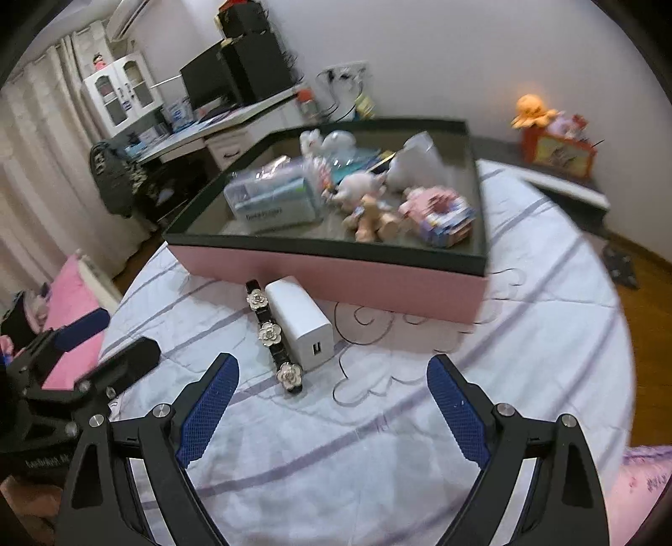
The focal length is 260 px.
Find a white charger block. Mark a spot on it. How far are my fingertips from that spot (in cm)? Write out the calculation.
Where the fingertips would meet: pixel (333, 359), depth ≈ 12.9 cm
White charger block: pixel (306, 329), depth ≈ 14.1 cm
Ahead = object depth − fingertip depth = 14.1 − 12.9 = 1.2 cm
Right of the fingertips ≈ -1.5 cm
Down from the fingertips ≈ -1.4 cm
Distance = √(ahead² + right² + down²) = √(1.2² + (-1.5)² + (-1.4)²) = 2.4 cm
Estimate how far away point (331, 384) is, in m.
0.154
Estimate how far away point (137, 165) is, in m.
1.361
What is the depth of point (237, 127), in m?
0.914
